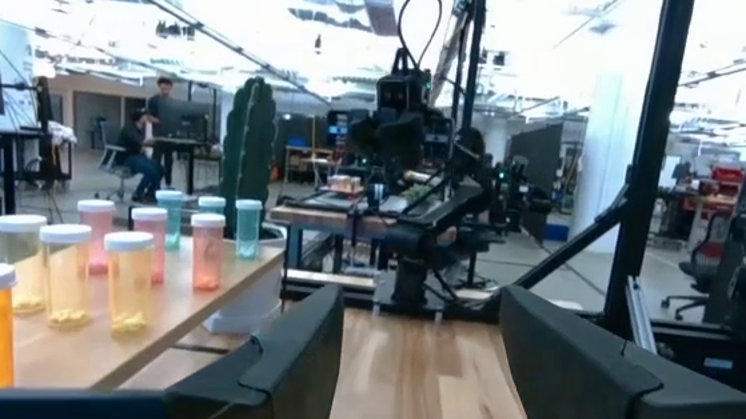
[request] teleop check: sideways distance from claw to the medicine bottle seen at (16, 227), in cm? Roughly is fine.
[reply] 25 cm to the left.
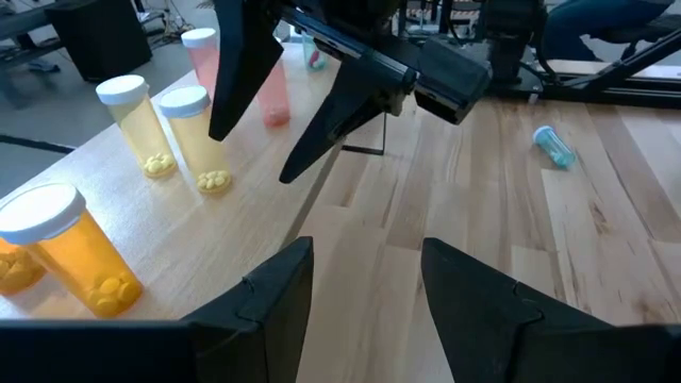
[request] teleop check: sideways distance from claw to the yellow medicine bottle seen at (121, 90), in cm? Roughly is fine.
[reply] 13 cm to the left.
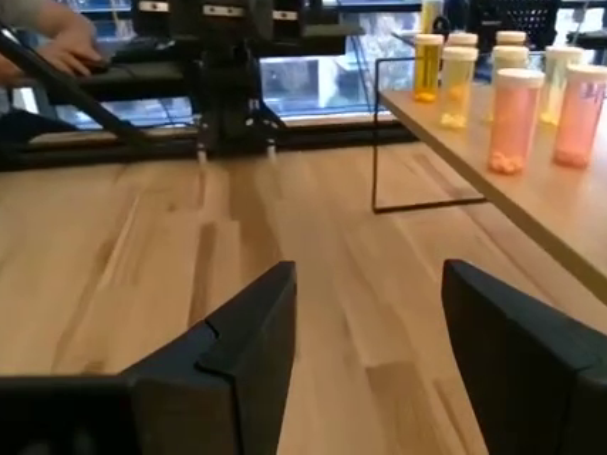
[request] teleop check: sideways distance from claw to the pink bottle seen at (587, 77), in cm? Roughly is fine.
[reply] 14 cm to the right.
